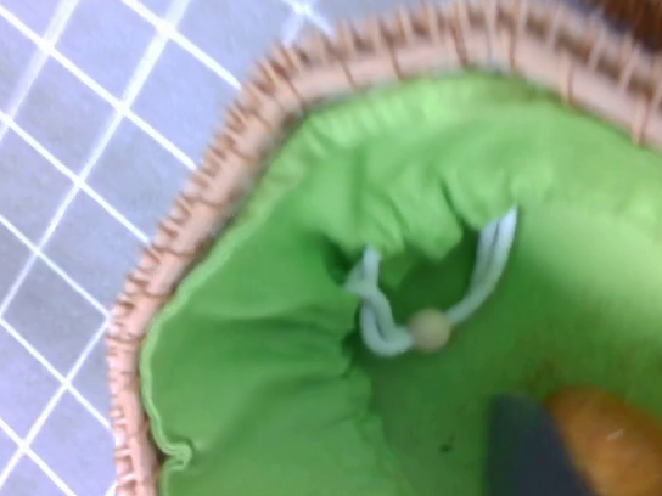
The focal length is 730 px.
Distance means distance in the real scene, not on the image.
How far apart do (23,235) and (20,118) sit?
0.054m

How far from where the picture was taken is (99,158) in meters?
0.329

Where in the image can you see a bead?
(428, 328)

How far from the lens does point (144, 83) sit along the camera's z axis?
320 millimetres

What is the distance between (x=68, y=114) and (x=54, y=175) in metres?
0.029

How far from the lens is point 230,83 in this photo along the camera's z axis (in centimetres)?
30.8

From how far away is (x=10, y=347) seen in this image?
34.9cm

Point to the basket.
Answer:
(236, 148)

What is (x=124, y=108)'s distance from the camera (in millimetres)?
324

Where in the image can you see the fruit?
(618, 458)

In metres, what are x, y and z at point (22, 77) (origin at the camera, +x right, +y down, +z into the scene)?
(-0.142, -0.079, 0.336)

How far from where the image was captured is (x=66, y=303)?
1.124 ft

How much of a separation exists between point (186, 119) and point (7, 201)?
100 mm

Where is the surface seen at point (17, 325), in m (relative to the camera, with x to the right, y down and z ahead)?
(-0.149, 0.037, 0.347)

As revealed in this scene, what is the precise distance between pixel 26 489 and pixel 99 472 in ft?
0.135

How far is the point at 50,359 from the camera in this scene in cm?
34.5

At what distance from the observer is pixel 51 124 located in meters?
0.334
